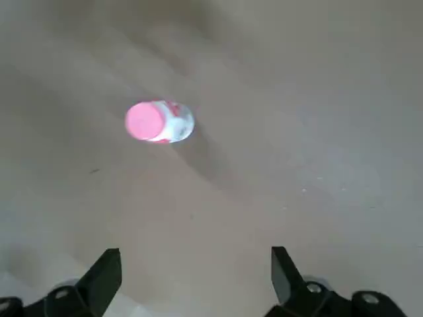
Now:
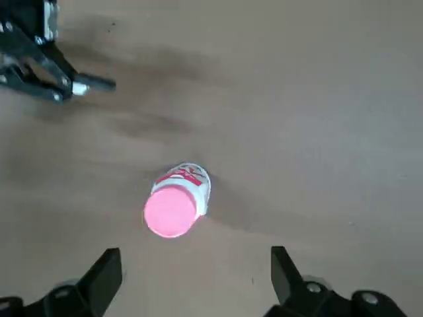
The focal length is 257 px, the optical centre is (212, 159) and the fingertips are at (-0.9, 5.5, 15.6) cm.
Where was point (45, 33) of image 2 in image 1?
out of view
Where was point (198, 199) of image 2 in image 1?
[169, 124]
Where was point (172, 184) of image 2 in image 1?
[151, 103]
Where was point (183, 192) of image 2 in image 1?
[157, 111]
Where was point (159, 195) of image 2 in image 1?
[140, 106]
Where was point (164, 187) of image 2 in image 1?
[146, 103]
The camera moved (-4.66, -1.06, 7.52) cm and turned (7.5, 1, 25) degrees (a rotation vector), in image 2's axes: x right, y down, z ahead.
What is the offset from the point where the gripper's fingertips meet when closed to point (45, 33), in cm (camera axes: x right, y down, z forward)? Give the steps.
In image 1: out of view, so can't triangulate
Estimated depth ≈ 23.7 cm
Right of the camera ≈ -15.6 cm
Down from the camera ≈ -11.8 cm
Offset = (right, down, depth) - fingertips = (-15.6, -11.8, 23.7) - (-0.9, 5.5, 15.6) = (-14.7, -17.3, 8.1) cm
If I closed now, would that point be between the fingertips? no
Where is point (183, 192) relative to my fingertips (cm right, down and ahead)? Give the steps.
In image 1: (157, 111)
Lens distortion: small
Corrected for the turn = (157, 111) rotated by (-7.5, -1, -25) degrees = (145, 172)
Disparity in x = 145 - 183 = -38 px
Pixels from centre = 145 - 212 = -67 px
Depth = (focal length × move right - pixels from centre × move ahead) / disparity = (257 × (-4.66) - (-67) × 7.52) / (-38) = (-1197.62 - (-503.84)) / (-38) = -693.78 / (-38) = 18.3 cm
Right of the camera = (x - centre x) × depth / focal length = (183 - 212) × 18.3 / 257 = -2.1 cm
Down from the camera = (y - centre y) × depth / focal length = (192 - 159) × 18.3 / 257 = 2.3 cm
Offset = (right, down, depth) - fingertips = (-2.1, 2.3, 18.3) - (-0.9, 5.5, 15.6) = (-1.2, -3.2, 2.7) cm
If I closed now, would that point be between the fingertips? no
